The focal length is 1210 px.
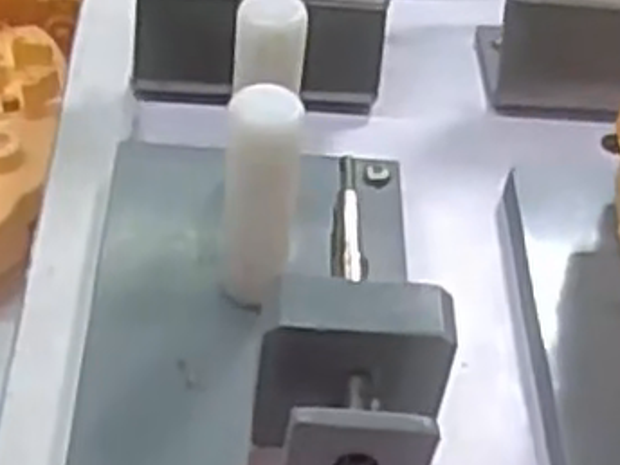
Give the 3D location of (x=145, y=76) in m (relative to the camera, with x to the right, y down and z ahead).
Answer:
(-0.044, -0.041, 0.321)

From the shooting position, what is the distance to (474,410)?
26.4cm

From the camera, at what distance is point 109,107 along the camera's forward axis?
318 millimetres

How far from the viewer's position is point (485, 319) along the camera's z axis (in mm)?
283

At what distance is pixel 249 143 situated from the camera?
234 mm

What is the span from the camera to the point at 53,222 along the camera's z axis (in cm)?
28.9

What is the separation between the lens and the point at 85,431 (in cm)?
23.8

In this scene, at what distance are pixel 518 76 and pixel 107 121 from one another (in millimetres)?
110

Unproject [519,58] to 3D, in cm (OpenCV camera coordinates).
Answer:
(5.7, -4.7, 32.8)

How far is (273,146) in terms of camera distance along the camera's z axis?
0.232 metres

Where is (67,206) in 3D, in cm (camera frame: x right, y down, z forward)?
(-5.8, -0.6, 29.3)

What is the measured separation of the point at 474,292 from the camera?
287 mm

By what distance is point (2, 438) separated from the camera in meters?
0.246
